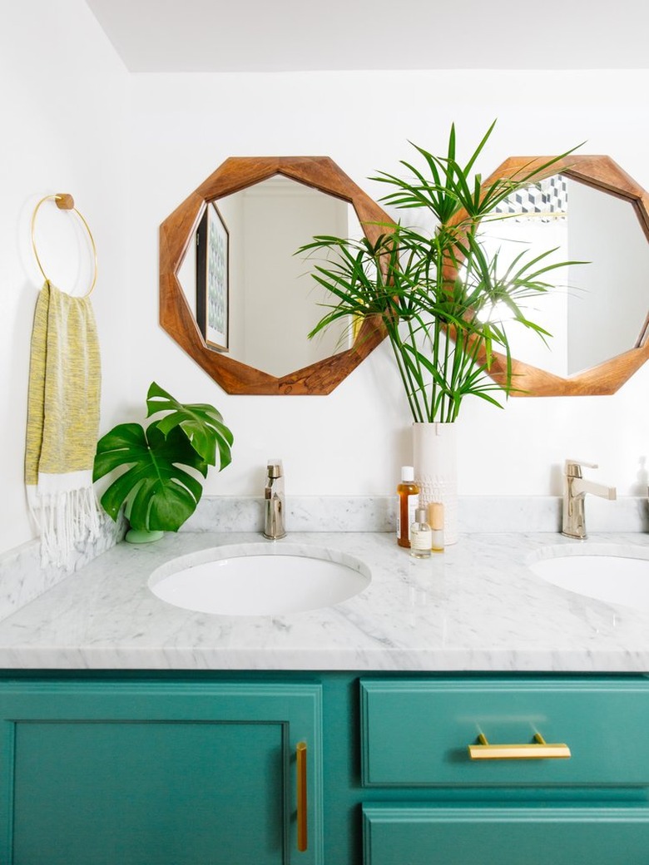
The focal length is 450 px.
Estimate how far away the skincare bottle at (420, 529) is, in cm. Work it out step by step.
Endpoints: (421, 507), (420, 557)
Physical size ≈ 11.9 cm
Size in pixels = √((421 - 420)² + (557 - 507)²) = 50 px
Depth = focal length × physical size / size in pixels = 450 × 11.9 / 50 = 107.1 cm
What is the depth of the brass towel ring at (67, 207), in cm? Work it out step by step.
Endpoints: (57, 193), (83, 296)
Physical size ≈ 22.5 cm
Size in pixels = √((83 - 57)² + (296 - 193)²) = 106 px
Depth = focal length × physical size / size in pixels = 450 × 22.5 / 106 = 95.5 cm
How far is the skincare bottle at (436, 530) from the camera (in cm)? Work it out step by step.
Endpoints: (435, 502), (435, 552)
Physical size ≈ 12.4 cm
Size in pixels = 552 - 502 = 50 px
Depth = focal length × physical size / size in pixels = 450 × 12.4 / 50 = 111.6 cm
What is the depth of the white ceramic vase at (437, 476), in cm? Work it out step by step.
Endpoints: (447, 423), (446, 546)
Physical size ≈ 31.5 cm
Size in pixels = √((447 - 446)² + (546 - 423)²) = 123 px
Depth = focal length × physical size / size in pixels = 450 × 31.5 / 123 = 115.2 cm
